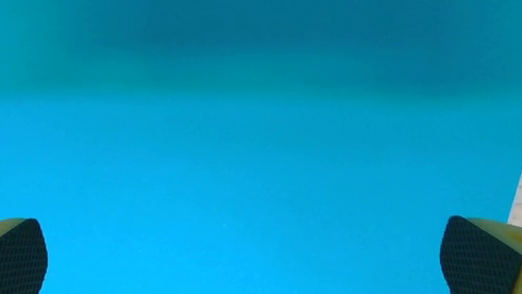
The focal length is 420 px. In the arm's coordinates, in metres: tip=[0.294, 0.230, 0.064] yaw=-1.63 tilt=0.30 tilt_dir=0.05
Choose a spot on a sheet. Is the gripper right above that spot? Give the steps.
Sheet: pixel (247, 92)
Going straight down, the gripper lands at: (247, 161)
Offset right in the image ≈ 0.001 m
Offset up in the image ≈ 0.025 m
Image right, in the arm's axes = (cos(yaw), sin(yaw)) = (cos(-1.63), sin(-1.63)) = (-0.059, -0.998)
Image up, in the arm's axes = (-sin(yaw), cos(yaw)) = (0.998, -0.059)
Move = offset right · image right + offset up · image up = 0.001 · (-0.059, -0.998) + 0.025 · (0.998, -0.059) = (0.025, -0.002) m
Target = tip + move = (0.294, 0.230) + (0.025, -0.002) = (0.319, 0.228) m
Distance to move = √(0.025² + (-0.002)²) = 0.025 m
Lined up (within 0.02 m)? 0.025 ≥ 0.02, so no
